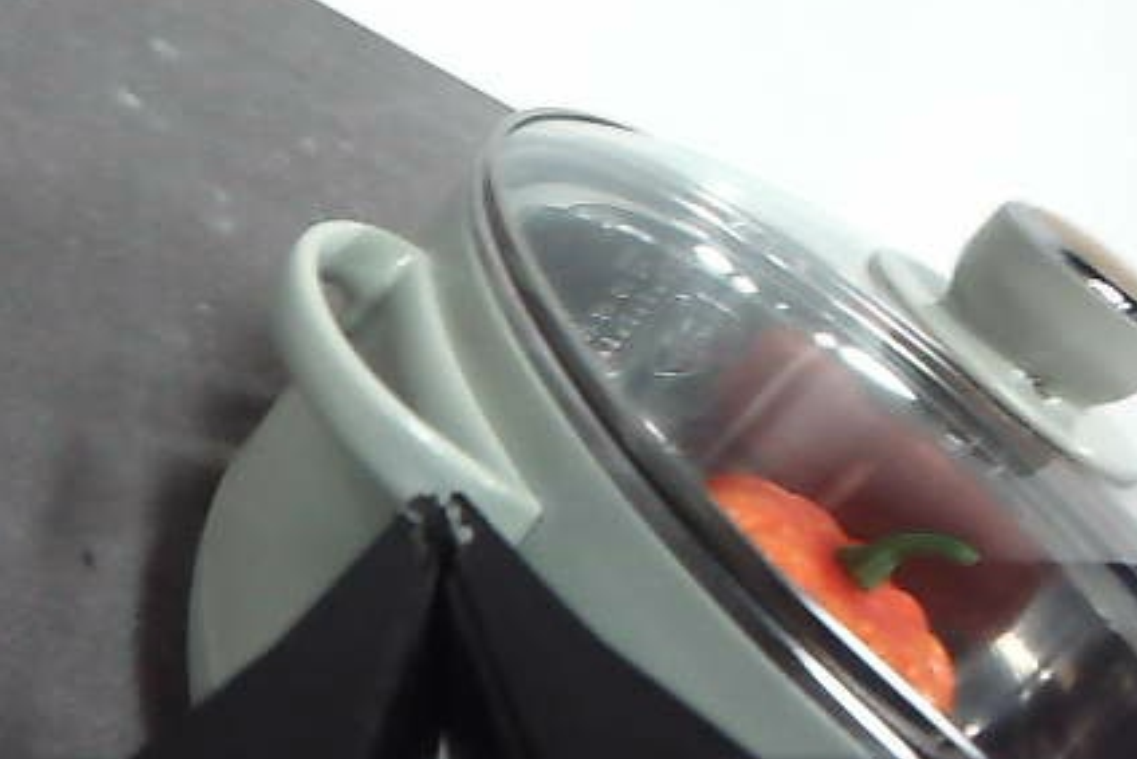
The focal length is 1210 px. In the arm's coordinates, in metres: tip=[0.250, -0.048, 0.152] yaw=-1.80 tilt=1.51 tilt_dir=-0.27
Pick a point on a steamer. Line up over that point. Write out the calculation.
Steamer: at (368, 451)
Where the gripper would land: below the image
Offset right in the image ≈ 0.003 m
Offset up in the image ≈ 0.056 m
Image right, in the arm's axes = (cos(yaw), sin(yaw)) = (cos(-1.80), sin(-1.80)) = (-0.227, -0.974)
Image up, in the arm's axes = (-sin(yaw), cos(yaw)) = (0.974, -0.227)
Move = offset right × image right + offset up × image up = 0.003 × (-0.227, -0.974) + 0.056 × (0.974, -0.227) = (0.054, -0.016) m
Target = tip + move = (0.250, -0.048) + (0.054, -0.016) = (0.304, -0.064) m
Distance to move = √(0.054² + (-0.016)²) = 0.056 m
Lined up already (within 0.02 m)? 0.056 ≥ 0.02, so no
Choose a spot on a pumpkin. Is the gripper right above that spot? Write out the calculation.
Pumpkin: at (835, 569)
Where the gripper would land: below the image
Offset right in the image ≈ 0.142 m
Offset up in the image ≈ 0.137 m
Image right, in the arm's axes = (cos(yaw), sin(yaw)) = (cos(-1.80), sin(-1.80)) = (-0.227, -0.974)
Image up, in the arm's axes = (-sin(yaw), cos(yaw)) = (0.974, -0.227)
Move = offset right × image right + offset up × image up = 0.142 × (-0.227, -0.974) + 0.137 × (0.974, -0.227) = (0.101, -0.169) m
Target = tip + move = (0.250, -0.048) + (0.101, -0.169) = (0.351, -0.217) m
Distance to move = √(0.101² + (-0.169)²) = 0.197 m
Lined up (within 0.02 m)? 0.197 ≥ 0.02, so no
